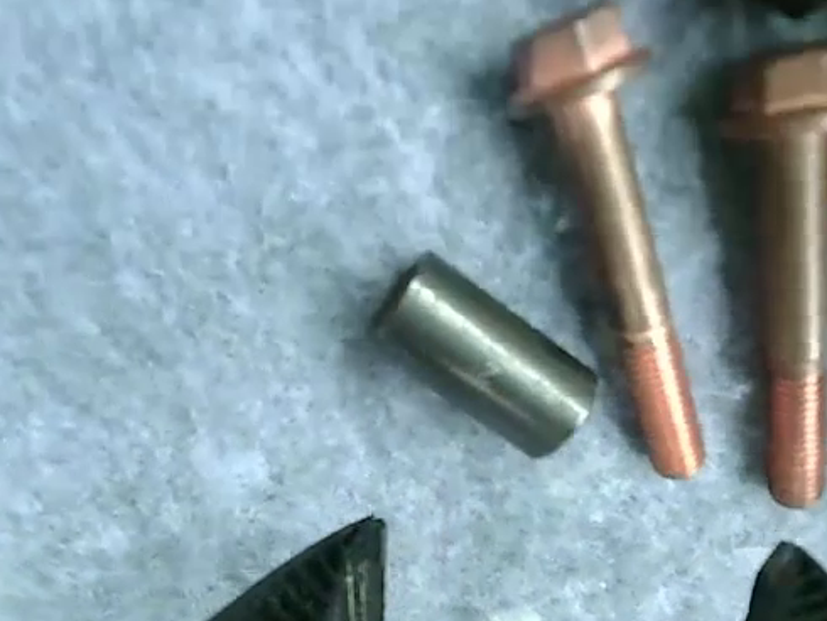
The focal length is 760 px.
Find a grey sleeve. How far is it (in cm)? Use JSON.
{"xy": [485, 353], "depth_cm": 11.4}
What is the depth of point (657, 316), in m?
0.12
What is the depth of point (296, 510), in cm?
14.2
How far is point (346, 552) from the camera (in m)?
0.11
